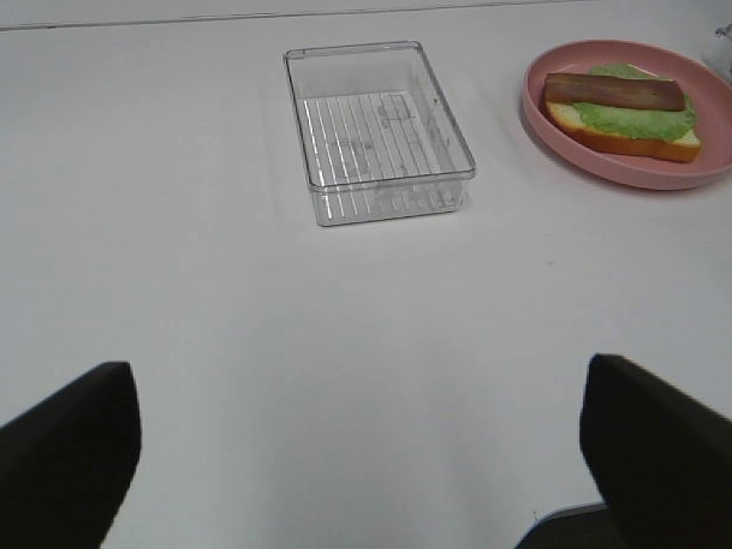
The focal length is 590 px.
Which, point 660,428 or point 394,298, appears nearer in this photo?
point 660,428

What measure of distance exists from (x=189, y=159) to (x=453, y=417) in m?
0.320

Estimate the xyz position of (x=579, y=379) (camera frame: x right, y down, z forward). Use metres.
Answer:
(0.145, 0.070, 0.409)

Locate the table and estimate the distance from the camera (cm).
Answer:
[219,294], 43.6 cm

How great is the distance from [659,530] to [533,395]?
1.020 feet

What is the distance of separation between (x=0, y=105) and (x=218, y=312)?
33.1cm

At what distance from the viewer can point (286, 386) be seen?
394 mm

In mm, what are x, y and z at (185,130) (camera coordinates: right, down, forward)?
(-168, -135, 548)

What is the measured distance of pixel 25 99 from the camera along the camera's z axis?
0.564 metres

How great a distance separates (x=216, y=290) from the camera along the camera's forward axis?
43.9 centimetres

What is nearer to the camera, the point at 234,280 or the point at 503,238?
the point at 234,280

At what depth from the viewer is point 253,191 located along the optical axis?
50.4cm

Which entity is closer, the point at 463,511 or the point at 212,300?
the point at 463,511

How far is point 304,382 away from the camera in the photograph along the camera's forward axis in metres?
0.397

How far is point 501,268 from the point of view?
0.466 metres

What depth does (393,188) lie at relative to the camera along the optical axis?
46.3 cm

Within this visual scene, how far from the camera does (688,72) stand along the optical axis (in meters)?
0.599

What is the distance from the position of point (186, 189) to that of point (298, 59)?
16.8 centimetres
